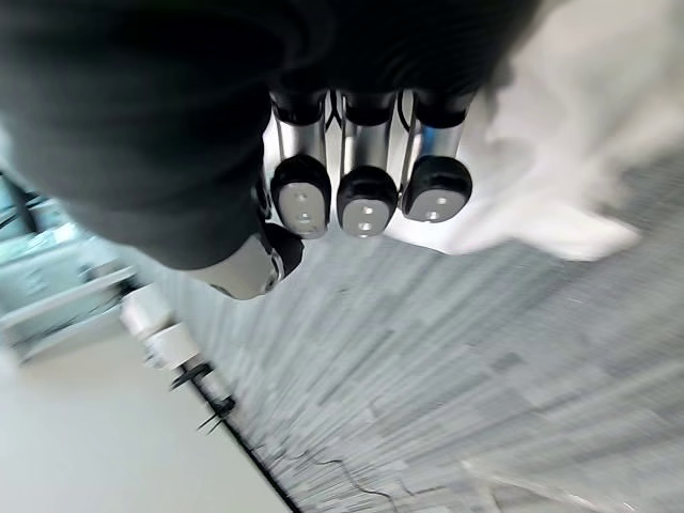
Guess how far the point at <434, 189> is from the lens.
About 10.0 centimetres from the camera.

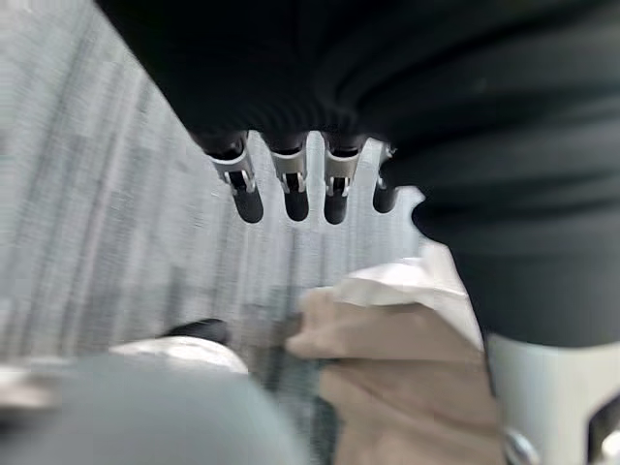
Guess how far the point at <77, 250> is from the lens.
About 50.6 centimetres from the camera.

